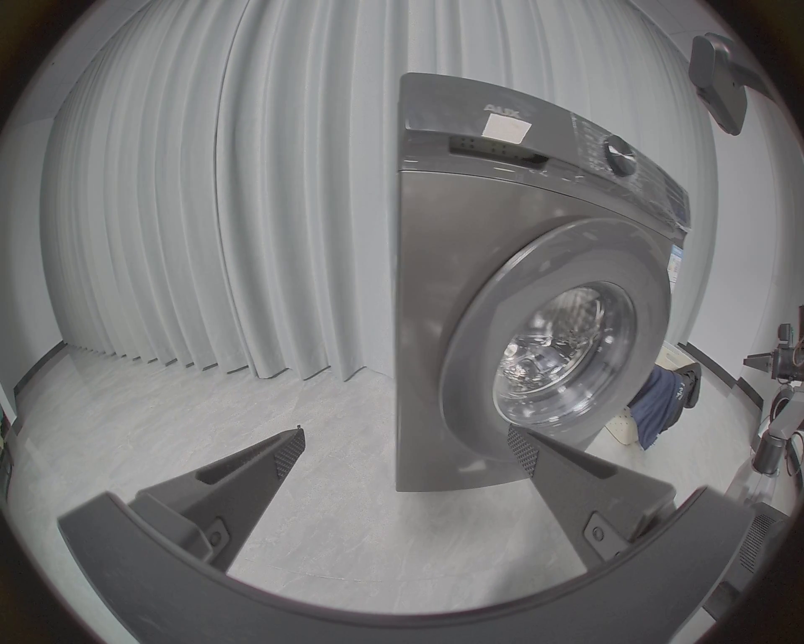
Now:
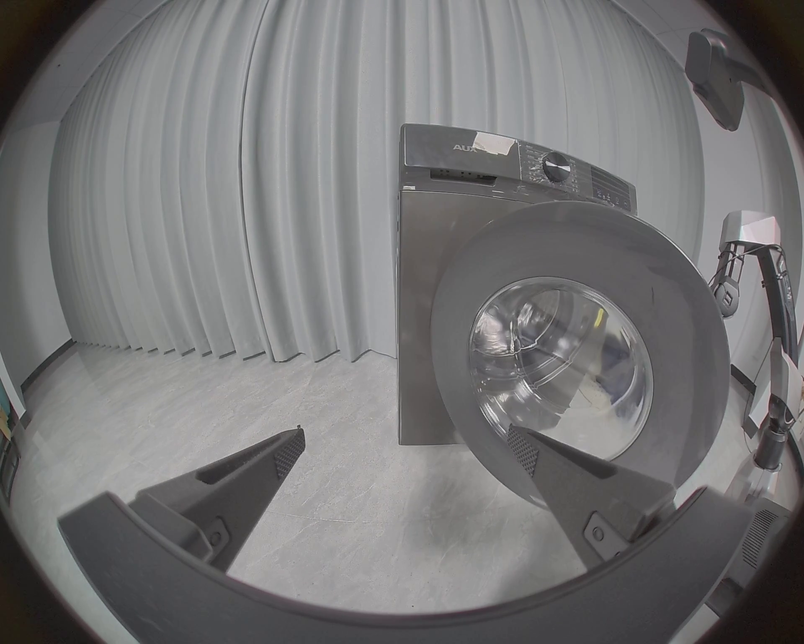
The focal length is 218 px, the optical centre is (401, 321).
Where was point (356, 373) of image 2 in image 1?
[348, 395]
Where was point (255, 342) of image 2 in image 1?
[238, 355]
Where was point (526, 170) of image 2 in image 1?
[586, 154]
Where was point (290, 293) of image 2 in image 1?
[274, 303]
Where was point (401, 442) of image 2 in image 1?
[398, 486]
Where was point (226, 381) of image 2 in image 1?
[207, 400]
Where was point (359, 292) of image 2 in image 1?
[352, 304]
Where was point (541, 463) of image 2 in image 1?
on the gripper
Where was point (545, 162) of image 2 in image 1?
[608, 148]
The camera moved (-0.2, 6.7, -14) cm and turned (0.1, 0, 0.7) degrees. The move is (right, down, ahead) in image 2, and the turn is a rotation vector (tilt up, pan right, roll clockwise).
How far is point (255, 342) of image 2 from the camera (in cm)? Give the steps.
Match in image 1: (238, 355)
Lens distortion: too large to triangulate
Depth ≈ 104.2 cm
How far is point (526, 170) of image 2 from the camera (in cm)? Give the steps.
Match in image 1: (586, 154)
Lens distortion: too large to triangulate
Depth ≈ 31.5 cm
